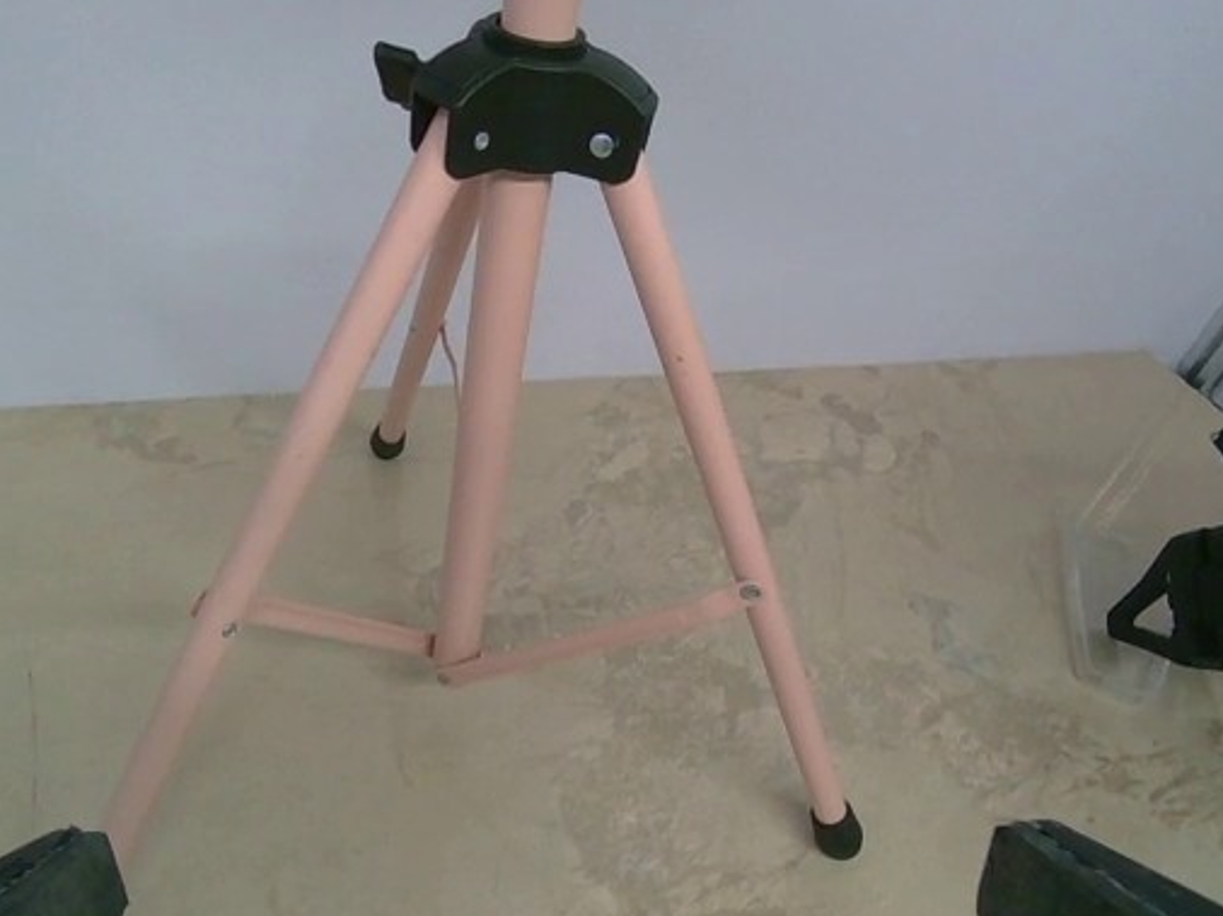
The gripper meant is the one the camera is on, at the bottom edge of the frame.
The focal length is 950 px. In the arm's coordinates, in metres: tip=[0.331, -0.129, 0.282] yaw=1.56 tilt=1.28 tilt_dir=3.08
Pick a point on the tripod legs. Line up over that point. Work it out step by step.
Tripod legs: pixel (487, 445)
Where the gripper would land: below the image
Gap right in the image: about -0.005 m
Gap up in the image: about 0.208 m
Image right, in the arm's axes = (cos(yaw), sin(yaw)) = (cos(1.56), sin(1.56)) = (0.011, 1.000)
Image up, in the arm's axes = (-sin(yaw), cos(yaw)) = (-1.000, 0.011)
Move = gap right * image right + gap up * image up = -0.005 * (0.011, 1.000) + 0.208 * (-1.000, 0.011) = (-0.208, -0.003) m
Target = tip + move = (0.331, -0.129) + (-0.208, -0.003) = (0.123, -0.132) m
Distance to move = sqrt((-0.208)^2 + (-0.003)^2) = 0.208 m
Lined up to begin with (within 0.02 m)? 0.208 >= 0.02, so no
